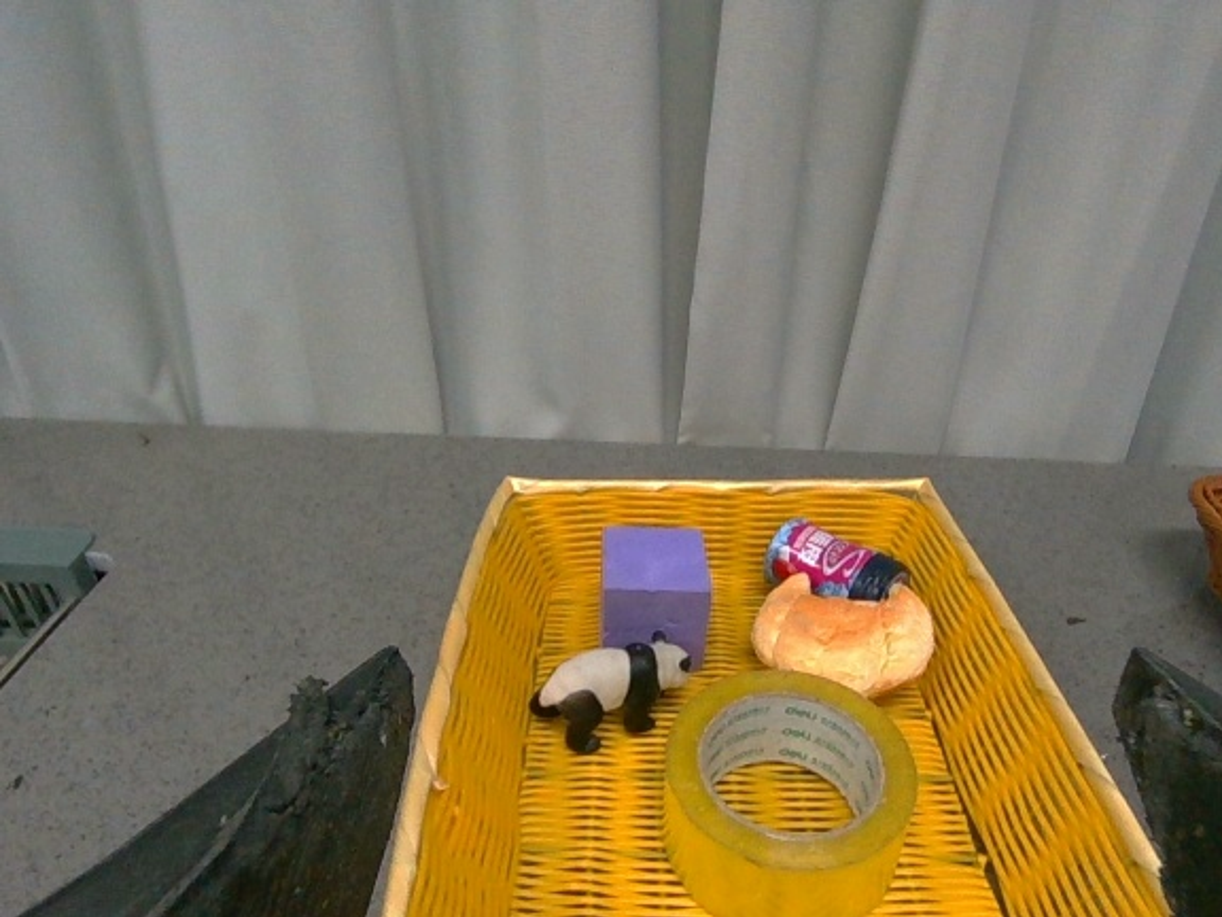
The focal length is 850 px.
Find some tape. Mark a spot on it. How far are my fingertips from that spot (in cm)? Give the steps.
Where the fingertips would meet: pixel (764, 676), depth: about 10.2 cm
Tape: pixel (786, 871), depth: about 33.3 cm
Forward = object depth - fingertip depth = 33.3 - 10.2 = 23.1 cm
Right of the fingertips: about 3.2 cm
Down from the fingertips: about 11.9 cm
Straight-line distance = sqrt(forward^2 + right^2 + down^2) = sqrt(23.1^2 + 3.2^2 + 11.9^2) = 26.2 cm
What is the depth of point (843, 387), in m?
0.687
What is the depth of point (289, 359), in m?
0.685
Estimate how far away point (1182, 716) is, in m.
0.087
